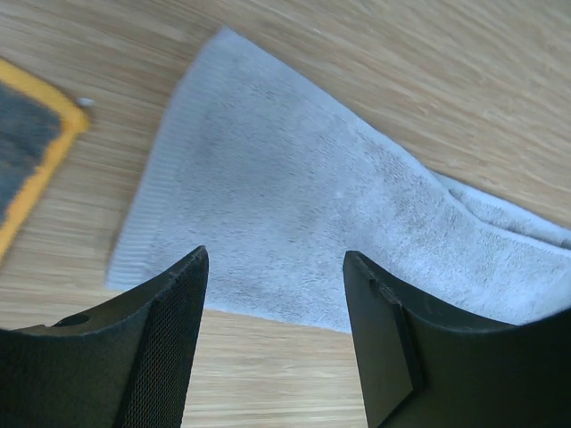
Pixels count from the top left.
[request] What is the depth gap between the gripper fingertips and the grey towel at (266, 174), along the approach direction only?
[reply] 5.7 cm
[request] How far do I need to slide sideways to line up with the yellow-orange towel at (42, 122)?
[reply] left by 9.9 cm
[request] The yellow-orange towel at (42, 122): how far in front of the fingers, along the direction the hand points?
[reply] 4.3 cm
[request] How far is the grey towel at (266, 174) laterally from where the fingertips are?
[reply] left by 0.7 cm
